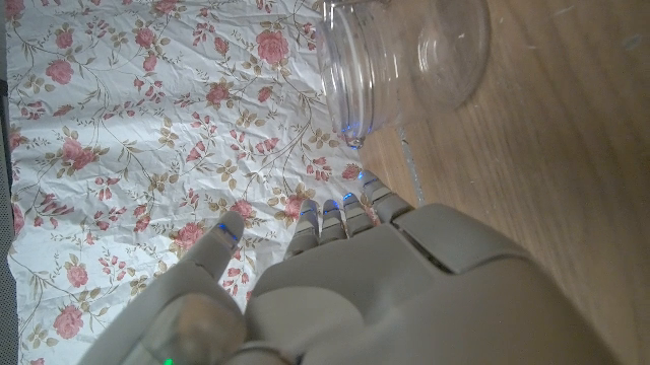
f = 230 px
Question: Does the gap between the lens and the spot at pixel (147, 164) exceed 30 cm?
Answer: Yep

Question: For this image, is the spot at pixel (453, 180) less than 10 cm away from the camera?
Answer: Nope

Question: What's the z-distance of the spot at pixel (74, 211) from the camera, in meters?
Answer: Depth: 0.51 m.

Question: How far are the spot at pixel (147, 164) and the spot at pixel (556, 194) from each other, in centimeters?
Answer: roughly 68 cm

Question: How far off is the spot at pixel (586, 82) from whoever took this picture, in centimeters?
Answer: Depth: 9 cm.

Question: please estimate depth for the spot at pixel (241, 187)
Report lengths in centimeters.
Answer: The spot at pixel (241, 187) sits about 52 cm away.

